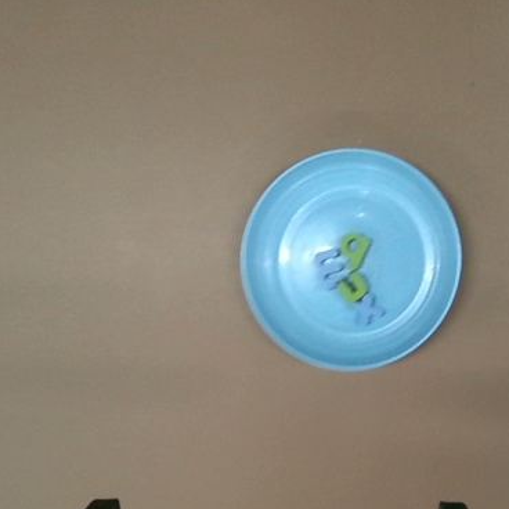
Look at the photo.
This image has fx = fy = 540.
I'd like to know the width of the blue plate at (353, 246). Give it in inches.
Roughly 7.8 inches

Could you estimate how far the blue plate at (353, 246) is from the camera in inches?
Roughly 19.8 inches

